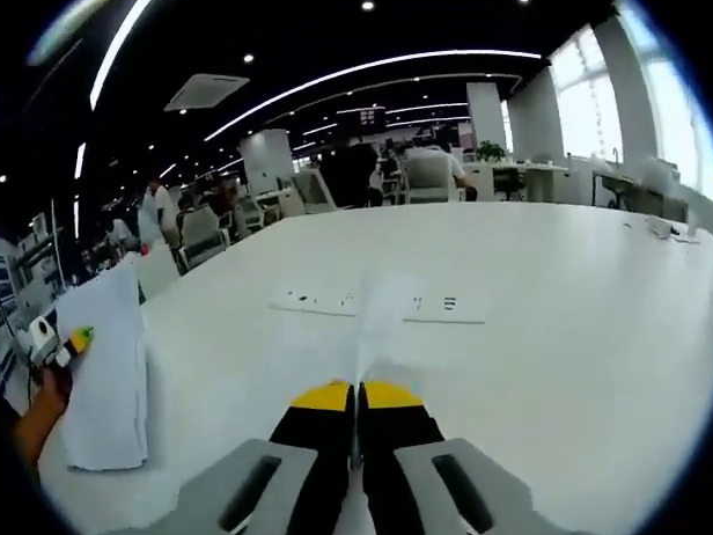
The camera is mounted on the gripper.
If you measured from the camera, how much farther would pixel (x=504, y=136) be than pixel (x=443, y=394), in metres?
3.88 m
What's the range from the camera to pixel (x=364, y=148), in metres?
1.82 m
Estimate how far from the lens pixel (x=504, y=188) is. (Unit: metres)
3.08 m
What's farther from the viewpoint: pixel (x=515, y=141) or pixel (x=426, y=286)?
pixel (x=515, y=141)
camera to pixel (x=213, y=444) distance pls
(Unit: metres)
0.14 m
